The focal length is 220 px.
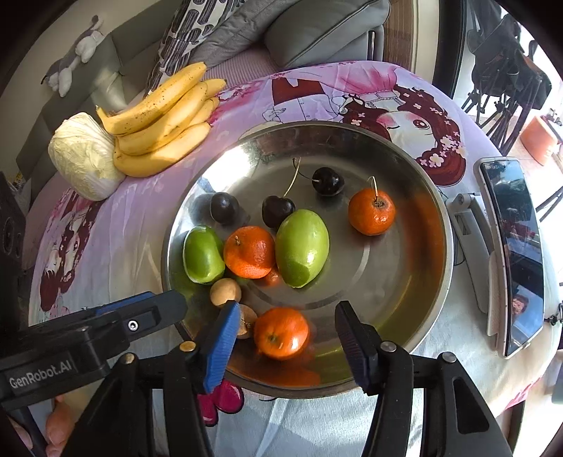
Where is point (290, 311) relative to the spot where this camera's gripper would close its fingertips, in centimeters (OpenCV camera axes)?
(0.2, 0.5, 0.8)

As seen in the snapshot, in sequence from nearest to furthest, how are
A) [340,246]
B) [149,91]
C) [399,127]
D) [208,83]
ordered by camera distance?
1. [340,246]
2. [399,127]
3. [208,83]
4. [149,91]

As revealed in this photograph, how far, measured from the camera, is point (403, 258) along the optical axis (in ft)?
0.499

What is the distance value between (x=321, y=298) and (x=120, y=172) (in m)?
0.375

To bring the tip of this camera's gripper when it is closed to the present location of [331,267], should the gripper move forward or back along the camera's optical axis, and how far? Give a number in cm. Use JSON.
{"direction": "forward", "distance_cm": 3.8}

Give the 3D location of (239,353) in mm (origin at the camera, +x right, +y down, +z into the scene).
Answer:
(-34, 77, 143)

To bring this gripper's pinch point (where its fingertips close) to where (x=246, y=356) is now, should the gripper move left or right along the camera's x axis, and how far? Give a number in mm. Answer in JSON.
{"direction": "left", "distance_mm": 30}

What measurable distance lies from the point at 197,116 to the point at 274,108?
0.385 feet

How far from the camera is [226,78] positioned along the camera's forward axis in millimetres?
378

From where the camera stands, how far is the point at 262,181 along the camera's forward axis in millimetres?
214

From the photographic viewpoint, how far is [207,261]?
0.159 meters

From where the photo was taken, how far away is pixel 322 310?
15.6cm

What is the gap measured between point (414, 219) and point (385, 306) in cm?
7.5

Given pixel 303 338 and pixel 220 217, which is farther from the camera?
pixel 220 217

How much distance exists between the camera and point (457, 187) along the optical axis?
16.4 centimetres

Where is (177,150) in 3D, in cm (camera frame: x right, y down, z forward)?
(-15.6, -14.0, 26.1)

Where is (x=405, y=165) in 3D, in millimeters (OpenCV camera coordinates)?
(102, -70, 154)

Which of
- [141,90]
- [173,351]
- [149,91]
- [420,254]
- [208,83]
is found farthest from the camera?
[141,90]

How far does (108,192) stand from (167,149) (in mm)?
150

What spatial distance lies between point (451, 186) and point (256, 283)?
0.701 ft

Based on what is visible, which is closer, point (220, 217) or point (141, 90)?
point (220, 217)

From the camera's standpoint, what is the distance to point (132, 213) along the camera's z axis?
0.811ft

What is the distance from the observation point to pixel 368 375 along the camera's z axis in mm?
66

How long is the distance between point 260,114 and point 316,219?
0.217m

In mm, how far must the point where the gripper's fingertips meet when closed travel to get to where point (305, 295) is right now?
37

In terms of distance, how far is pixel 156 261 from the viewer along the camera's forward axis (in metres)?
0.204

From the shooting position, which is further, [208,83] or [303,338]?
[208,83]
